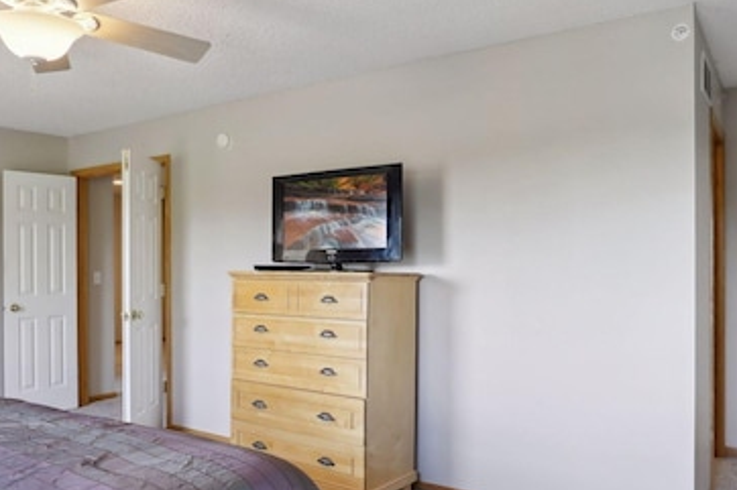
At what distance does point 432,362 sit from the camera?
346 centimetres

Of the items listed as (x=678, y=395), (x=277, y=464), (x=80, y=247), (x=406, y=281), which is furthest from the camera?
(x=80, y=247)

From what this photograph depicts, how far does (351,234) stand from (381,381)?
82cm

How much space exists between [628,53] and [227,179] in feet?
8.40

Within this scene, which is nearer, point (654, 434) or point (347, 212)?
point (654, 434)

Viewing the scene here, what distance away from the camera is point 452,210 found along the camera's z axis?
11.2ft

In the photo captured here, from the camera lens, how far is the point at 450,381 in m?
3.40

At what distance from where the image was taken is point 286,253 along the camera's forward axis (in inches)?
148

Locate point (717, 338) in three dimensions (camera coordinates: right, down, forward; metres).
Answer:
(2.19, 0.60, 4.19)

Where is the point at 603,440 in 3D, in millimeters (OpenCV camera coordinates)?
(1073, 904, 2989)

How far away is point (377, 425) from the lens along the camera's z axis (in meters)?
3.10

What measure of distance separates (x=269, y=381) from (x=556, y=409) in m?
1.45

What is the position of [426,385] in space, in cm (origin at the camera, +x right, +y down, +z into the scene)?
(31, 77, 348)

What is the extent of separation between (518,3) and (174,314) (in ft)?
10.3

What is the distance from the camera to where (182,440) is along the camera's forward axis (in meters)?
1.84

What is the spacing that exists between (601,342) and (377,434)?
1.13 metres

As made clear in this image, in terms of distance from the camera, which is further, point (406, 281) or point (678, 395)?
point (406, 281)

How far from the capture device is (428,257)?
3.49 m

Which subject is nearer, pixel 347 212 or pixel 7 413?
pixel 7 413

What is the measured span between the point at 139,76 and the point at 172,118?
3.18 feet

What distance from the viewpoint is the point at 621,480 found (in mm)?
2942

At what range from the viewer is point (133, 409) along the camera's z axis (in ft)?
13.6

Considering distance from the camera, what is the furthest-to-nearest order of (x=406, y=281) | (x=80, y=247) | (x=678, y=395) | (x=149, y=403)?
(x=80, y=247) → (x=149, y=403) → (x=406, y=281) → (x=678, y=395)
